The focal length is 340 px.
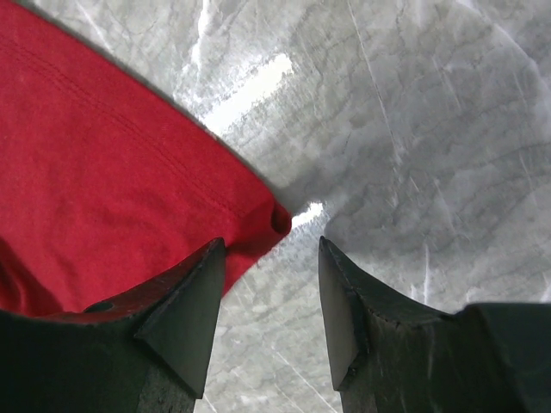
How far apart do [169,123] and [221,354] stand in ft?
0.487

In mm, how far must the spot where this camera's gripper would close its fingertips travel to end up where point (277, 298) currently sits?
40

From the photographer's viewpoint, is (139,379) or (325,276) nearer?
(139,379)

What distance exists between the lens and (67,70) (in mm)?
148

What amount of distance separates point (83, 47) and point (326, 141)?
4.30 inches

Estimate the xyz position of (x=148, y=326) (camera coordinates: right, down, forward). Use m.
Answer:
(-0.026, 0.024, 0.066)

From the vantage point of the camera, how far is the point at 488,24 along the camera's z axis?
9.9 centimetres

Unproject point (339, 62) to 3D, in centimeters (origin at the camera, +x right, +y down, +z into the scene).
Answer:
(2.0, -4.9, 11.6)

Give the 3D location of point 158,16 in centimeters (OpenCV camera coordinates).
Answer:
(-4.7, -7.2, 12.7)

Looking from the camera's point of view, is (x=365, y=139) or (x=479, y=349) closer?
(x=479, y=349)

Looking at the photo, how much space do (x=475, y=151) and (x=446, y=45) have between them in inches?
1.44

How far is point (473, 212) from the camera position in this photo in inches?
4.91

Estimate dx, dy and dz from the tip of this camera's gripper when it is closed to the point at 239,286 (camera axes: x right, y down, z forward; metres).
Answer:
(-0.018, 0.025, 0.031)

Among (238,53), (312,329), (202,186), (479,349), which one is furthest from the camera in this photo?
(312,329)

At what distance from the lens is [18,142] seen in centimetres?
17.8

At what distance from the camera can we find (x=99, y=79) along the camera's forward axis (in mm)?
145

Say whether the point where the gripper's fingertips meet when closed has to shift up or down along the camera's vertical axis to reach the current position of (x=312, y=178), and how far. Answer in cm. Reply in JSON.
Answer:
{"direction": "up", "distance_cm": 2.9}

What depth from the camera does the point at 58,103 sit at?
0.520 ft

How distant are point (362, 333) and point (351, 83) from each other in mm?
86

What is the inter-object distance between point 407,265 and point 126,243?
0.147m

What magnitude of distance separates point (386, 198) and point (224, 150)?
6.9 centimetres

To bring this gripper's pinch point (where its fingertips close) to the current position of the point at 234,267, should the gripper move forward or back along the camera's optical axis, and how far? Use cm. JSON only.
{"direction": "forward", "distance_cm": 2.0}

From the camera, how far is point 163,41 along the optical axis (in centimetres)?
13.1

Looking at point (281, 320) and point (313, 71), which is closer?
point (313, 71)

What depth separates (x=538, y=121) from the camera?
0.106m

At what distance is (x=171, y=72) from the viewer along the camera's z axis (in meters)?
0.136

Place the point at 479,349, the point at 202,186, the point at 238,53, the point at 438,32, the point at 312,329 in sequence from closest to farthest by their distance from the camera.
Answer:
1. the point at 479,349
2. the point at 438,32
3. the point at 238,53
4. the point at 202,186
5. the point at 312,329
